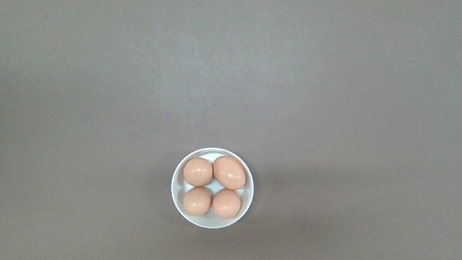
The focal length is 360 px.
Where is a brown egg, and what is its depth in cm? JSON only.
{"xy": [229, 172], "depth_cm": 51.2}
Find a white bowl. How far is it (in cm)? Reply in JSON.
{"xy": [210, 220], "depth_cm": 52.1}
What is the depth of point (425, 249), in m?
0.57
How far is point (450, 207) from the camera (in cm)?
56.3
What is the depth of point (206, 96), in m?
0.54
